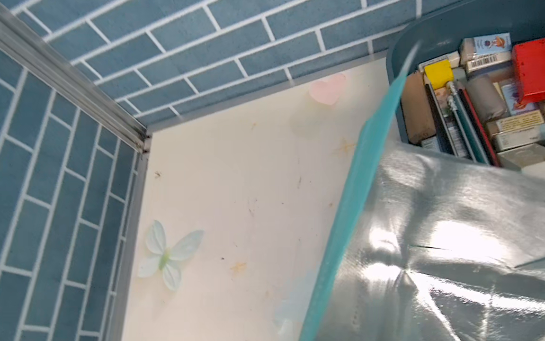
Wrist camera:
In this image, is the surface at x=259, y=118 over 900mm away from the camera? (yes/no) No
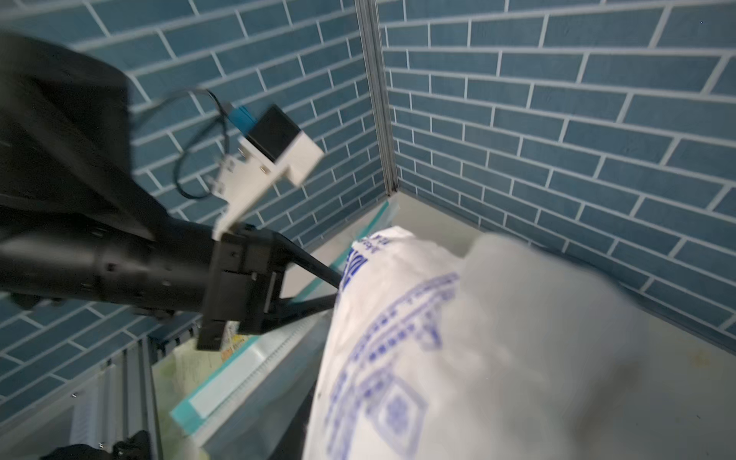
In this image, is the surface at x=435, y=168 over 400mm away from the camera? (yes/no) Yes
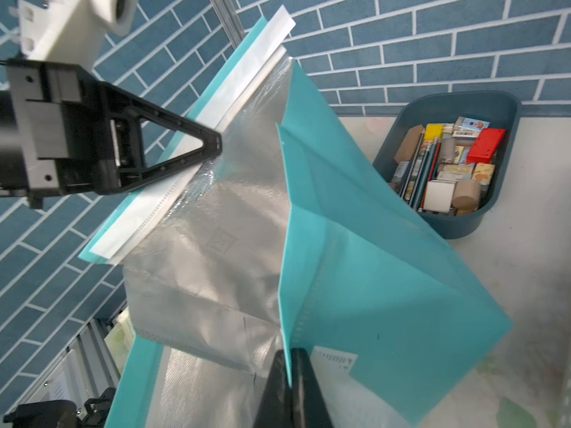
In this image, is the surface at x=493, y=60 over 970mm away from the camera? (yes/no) No
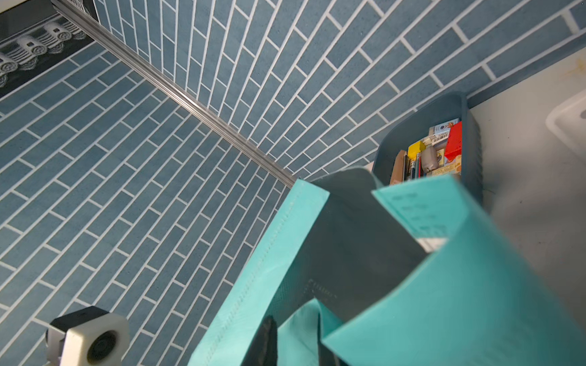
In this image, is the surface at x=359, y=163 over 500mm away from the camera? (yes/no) Yes
